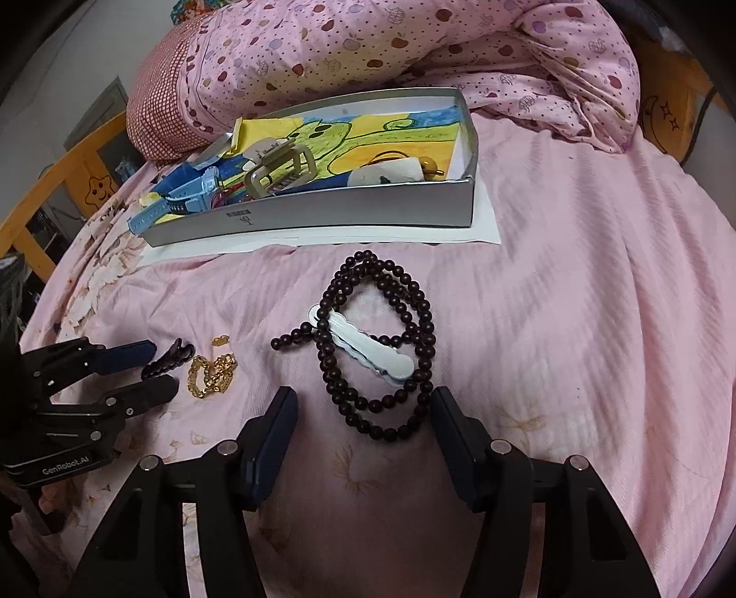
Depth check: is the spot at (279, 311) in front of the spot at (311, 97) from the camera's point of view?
Yep.

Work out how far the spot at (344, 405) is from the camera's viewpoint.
4.6 in.

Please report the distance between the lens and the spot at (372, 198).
6.2 in.

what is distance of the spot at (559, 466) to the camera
2.4 in.

